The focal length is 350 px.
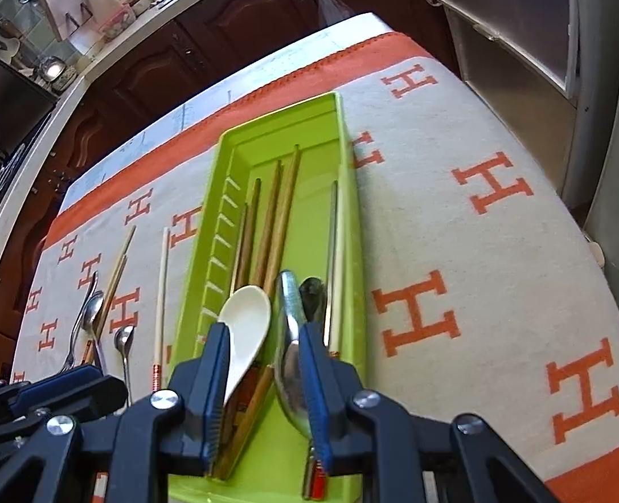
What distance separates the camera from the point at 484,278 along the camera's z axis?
195 mm

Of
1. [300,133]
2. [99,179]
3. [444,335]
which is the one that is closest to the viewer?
[444,335]

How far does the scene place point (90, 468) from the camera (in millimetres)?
61

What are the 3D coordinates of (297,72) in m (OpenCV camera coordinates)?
(-0.010, -0.227, 0.400)

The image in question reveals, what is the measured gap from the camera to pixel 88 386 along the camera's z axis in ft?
0.441

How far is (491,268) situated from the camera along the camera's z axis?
0.195 m

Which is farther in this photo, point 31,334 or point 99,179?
point 99,179

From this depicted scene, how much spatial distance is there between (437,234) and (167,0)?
3.716 feet

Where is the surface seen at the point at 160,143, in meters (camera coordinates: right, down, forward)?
(-0.226, -0.167, 0.480)

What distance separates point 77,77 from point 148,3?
44.1 centimetres

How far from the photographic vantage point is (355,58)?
0.366 m

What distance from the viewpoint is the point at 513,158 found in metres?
0.223

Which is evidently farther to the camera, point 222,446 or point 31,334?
point 31,334

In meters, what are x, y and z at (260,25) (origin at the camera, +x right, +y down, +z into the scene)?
(-0.121, -0.648, 0.841)

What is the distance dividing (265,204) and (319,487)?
226 mm

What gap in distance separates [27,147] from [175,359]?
2.739 feet

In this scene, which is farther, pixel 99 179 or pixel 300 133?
pixel 99 179

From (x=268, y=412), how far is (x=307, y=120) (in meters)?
0.236

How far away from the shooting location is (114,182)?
0.476 meters

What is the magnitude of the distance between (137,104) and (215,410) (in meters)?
1.144

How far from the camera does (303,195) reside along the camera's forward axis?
0.288 m

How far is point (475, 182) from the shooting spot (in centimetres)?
22.8

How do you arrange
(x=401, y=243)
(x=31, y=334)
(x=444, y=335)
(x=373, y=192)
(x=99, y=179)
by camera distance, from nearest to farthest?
1. (x=444, y=335)
2. (x=401, y=243)
3. (x=373, y=192)
4. (x=31, y=334)
5. (x=99, y=179)
